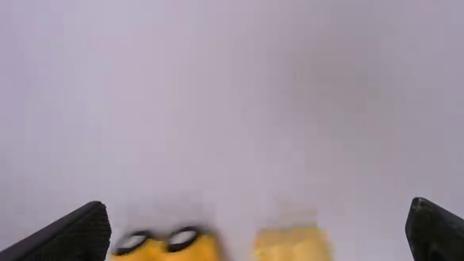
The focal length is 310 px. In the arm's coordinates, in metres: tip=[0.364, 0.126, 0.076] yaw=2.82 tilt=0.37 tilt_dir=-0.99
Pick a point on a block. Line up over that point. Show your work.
Block: pixel (293, 258)
Where the gripper would land: (309, 120)
Error right in the image ≈ -0.005 m
Error up in the image ≈ -0.090 m
Image right, in the arm's axes = (cos(yaw), sin(yaw)) = (cos(2.82), sin(2.82)) = (-0.949, 0.316)
Image up, in the arm's axes = (-sin(yaw), cos(yaw)) = (-0.316, -0.949)
Move = error right × image right + error up × image up = -0.005 × (-0.949, 0.316) + (-0.090) × (-0.316, -0.949) = (0.033, 0.084) m
Target = tip + move = (0.364, 0.126) + (0.033, 0.084) = (0.397, 0.210) m
Distance to move = √(0.033² + 0.084²) = 0.090 m
Lined up to begin with (within 0.02 m)? 0.090 ≥ 0.02, so no
